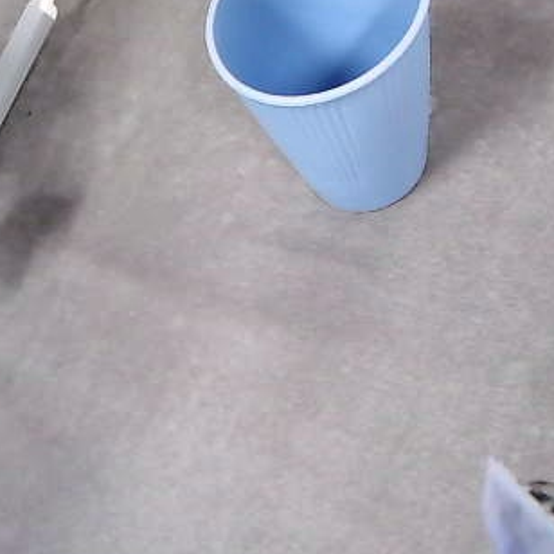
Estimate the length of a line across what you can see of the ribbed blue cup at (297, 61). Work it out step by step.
Actual span ≈ 7.8 cm
Opposite edges: (212, 60), (428, 63)
Apparent span = √((428 - 212)² + (63 - 60)²) = 216 px
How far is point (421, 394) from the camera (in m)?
0.347
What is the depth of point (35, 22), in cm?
47.4
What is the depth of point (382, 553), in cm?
33.2
